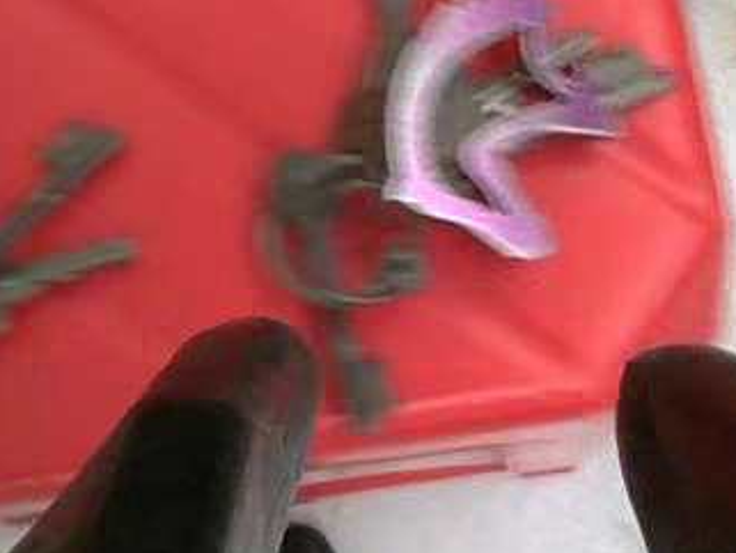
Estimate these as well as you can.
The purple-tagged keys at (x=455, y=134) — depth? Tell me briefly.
The camera sees the purple-tagged keys at (x=455, y=134) at a depth of 19.7cm.
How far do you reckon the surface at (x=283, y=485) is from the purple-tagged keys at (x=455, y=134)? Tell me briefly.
The Euclidean distance from the surface at (x=283, y=485) to the purple-tagged keys at (x=455, y=134) measures 12.2cm.
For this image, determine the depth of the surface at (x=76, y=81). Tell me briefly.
Seen from the camera, the surface at (x=76, y=81) lies at a depth of 22.0cm.
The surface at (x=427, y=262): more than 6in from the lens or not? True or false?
true
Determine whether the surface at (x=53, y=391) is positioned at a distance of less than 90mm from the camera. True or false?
false
